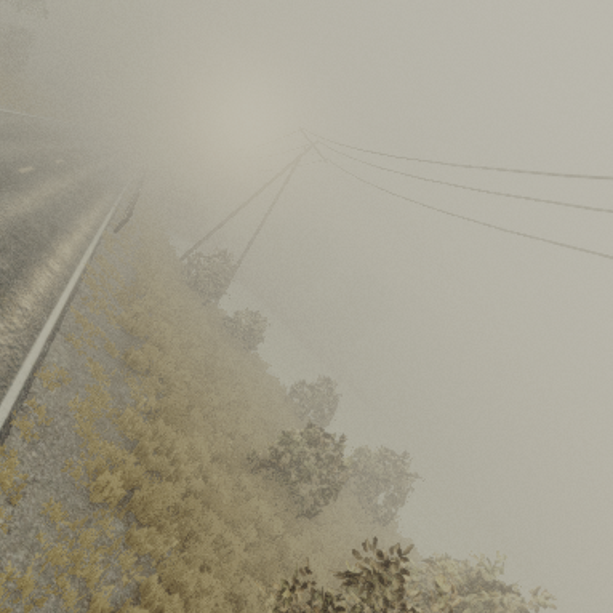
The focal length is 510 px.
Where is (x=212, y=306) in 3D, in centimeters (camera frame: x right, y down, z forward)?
(-542, -20, 2950)

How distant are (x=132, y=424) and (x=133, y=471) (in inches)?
76.8

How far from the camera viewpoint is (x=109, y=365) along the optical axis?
41.8 ft

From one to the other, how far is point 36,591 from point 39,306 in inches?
261

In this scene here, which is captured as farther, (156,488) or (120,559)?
(156,488)

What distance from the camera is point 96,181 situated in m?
30.7

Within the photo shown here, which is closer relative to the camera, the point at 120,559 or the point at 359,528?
the point at 120,559

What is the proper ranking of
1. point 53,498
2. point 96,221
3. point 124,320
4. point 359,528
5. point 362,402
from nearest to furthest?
point 53,498 → point 124,320 → point 359,528 → point 96,221 → point 362,402

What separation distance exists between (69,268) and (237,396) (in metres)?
7.18

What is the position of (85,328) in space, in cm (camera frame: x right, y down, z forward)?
(-557, 47, 1309)

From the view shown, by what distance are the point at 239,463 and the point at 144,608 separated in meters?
5.95

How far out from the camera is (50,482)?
800cm

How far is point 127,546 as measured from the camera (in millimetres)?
8411

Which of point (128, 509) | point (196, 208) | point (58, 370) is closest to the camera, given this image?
point (128, 509)

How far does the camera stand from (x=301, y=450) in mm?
14924

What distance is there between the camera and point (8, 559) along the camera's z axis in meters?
6.46

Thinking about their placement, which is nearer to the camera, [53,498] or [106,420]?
[53,498]

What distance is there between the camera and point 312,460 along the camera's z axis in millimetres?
14560

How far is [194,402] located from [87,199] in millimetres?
14550

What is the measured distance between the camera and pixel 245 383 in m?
21.6
